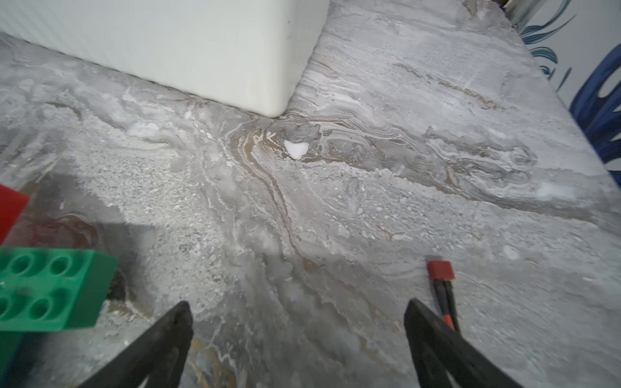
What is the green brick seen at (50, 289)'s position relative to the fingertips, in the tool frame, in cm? The move is 11.8 centimeters left, 0.3 centimeters up and 0.8 centimeters forward.
